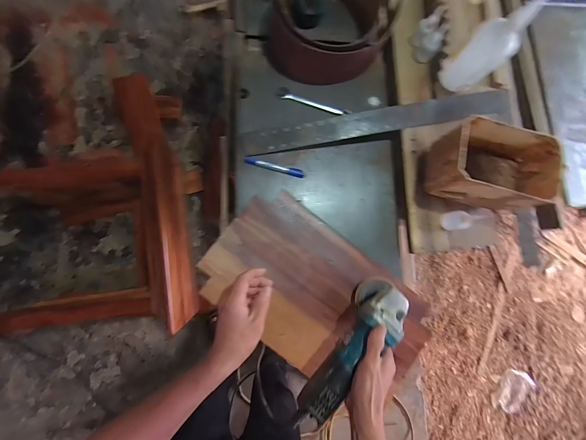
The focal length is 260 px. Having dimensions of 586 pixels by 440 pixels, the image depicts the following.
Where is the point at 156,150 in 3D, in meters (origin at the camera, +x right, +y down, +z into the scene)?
(-0.473, -0.241, 0.913)

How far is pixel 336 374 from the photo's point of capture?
41.8 centimetres

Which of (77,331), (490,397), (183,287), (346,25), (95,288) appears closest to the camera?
(346,25)

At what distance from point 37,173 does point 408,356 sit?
1.62 metres

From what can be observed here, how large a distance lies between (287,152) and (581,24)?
1174 millimetres

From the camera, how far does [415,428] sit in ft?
4.17

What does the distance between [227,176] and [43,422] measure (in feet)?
4.67

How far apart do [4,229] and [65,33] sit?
954 mm

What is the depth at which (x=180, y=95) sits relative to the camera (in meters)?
1.32

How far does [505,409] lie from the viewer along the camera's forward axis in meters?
1.56

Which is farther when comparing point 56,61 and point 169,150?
point 56,61

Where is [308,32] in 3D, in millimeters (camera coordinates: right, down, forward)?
(38, -464, 659)

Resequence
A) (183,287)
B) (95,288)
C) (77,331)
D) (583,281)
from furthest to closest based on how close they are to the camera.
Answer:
(583,281) → (95,288) → (77,331) → (183,287)

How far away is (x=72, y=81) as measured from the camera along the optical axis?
4.383 ft

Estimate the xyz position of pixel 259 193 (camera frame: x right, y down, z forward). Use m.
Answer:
(-0.072, -0.056, 0.569)

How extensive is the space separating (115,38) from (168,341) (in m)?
1.52

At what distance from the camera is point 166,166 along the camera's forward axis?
3.227 feet

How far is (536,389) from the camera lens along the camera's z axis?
1.60 metres

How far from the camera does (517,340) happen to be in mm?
1615

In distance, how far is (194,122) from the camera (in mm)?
1288

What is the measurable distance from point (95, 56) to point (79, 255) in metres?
0.98

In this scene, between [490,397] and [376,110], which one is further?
[490,397]
